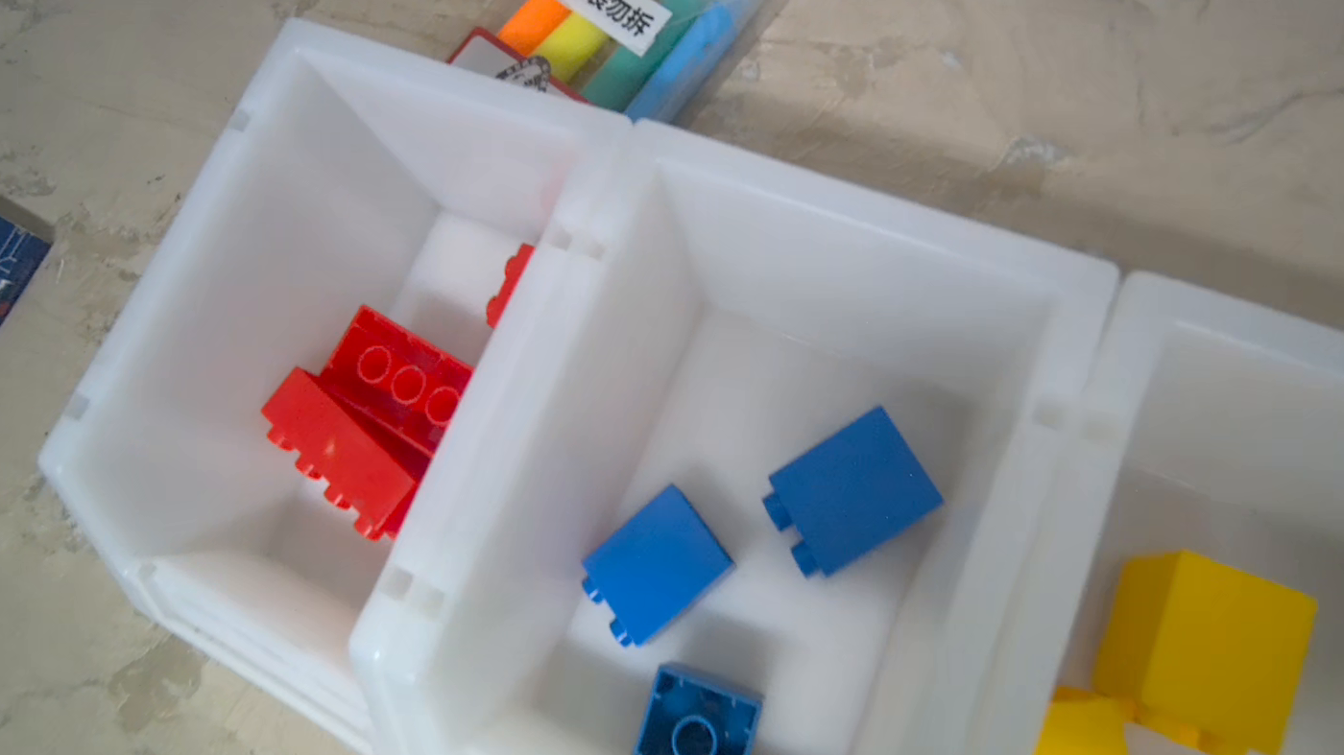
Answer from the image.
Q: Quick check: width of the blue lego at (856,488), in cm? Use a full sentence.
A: For the blue lego at (856,488), the width is 3.8 centimetres.
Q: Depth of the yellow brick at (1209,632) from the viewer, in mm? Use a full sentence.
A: From the lens, the yellow brick at (1209,632) is about 161 millimetres away.
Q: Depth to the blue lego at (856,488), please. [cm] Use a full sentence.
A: Along the camera's viewing axis, the blue lego at (856,488) is 18.3 centimetres out.
